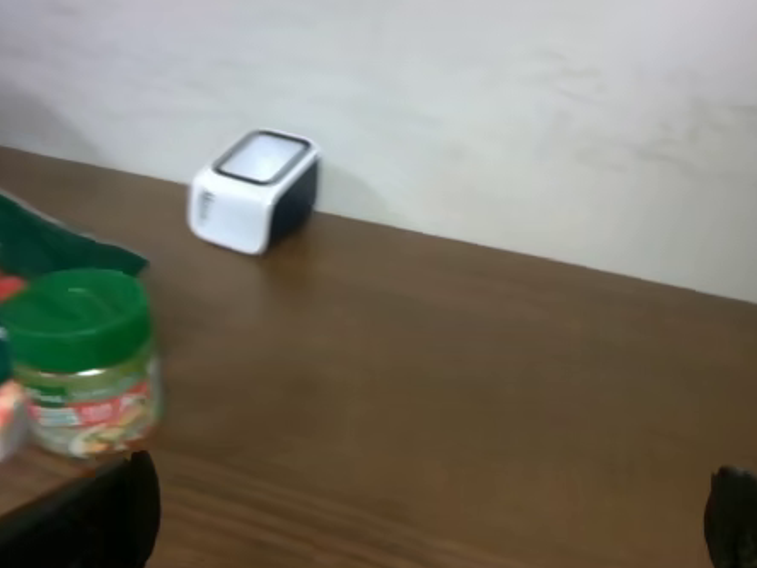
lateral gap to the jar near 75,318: left: 0.172 meters
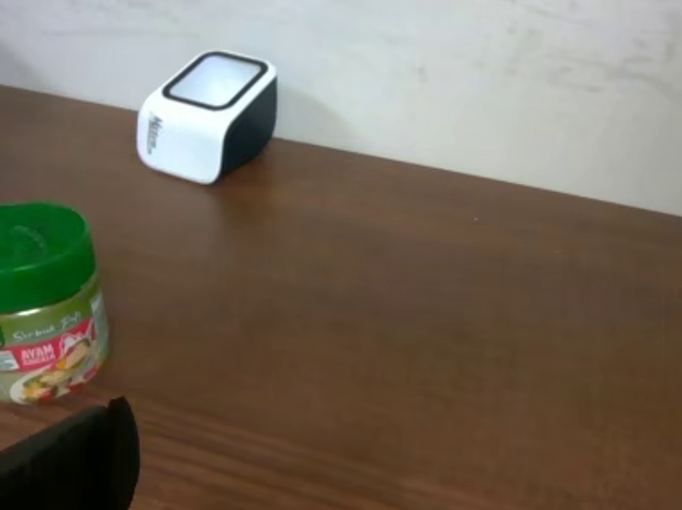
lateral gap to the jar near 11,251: left: 0.186 meters
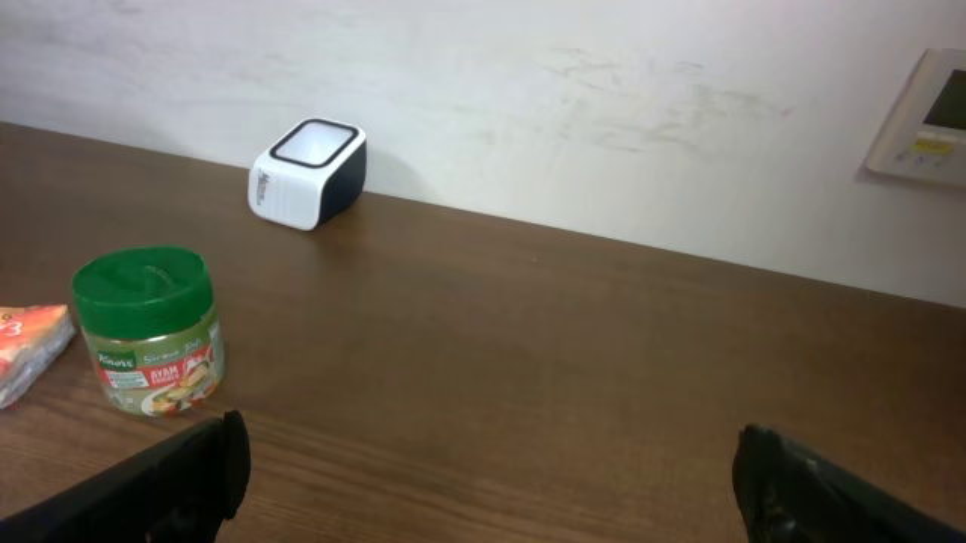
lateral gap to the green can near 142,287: left: 0.186 meters
